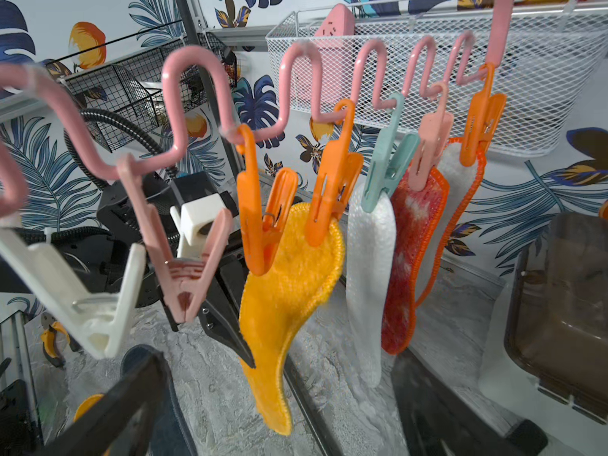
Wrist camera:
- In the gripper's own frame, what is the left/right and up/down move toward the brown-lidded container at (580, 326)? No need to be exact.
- 11in to the right / 4in down
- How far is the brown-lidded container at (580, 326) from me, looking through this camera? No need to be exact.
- 9in
